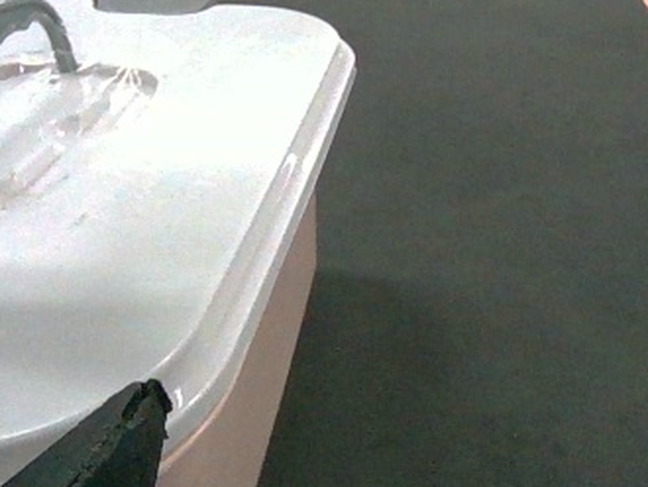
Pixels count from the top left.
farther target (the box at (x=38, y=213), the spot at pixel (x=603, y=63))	the spot at pixel (x=603, y=63)
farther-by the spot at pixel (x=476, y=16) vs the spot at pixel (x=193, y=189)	69.6cm
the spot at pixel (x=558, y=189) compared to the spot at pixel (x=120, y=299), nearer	the spot at pixel (x=120, y=299)
